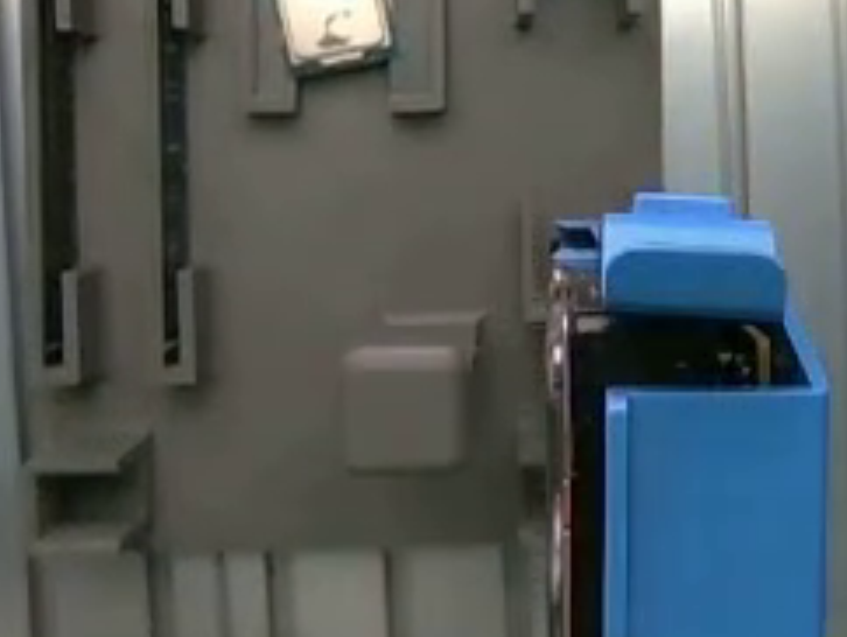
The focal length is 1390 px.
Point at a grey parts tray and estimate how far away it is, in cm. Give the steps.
Location: (320, 106)
Endpoints: (29, 218), (551, 218)
Span in pixels = 551 − 29 = 522 px
Real span ≈ 16.4 cm
Depth = focal length × real span ÷ span in pixels = 1390 × 16.4 ÷ 522 = 43.7 cm
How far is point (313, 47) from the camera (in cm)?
43.9
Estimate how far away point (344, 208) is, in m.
0.453
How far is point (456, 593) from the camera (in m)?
0.466
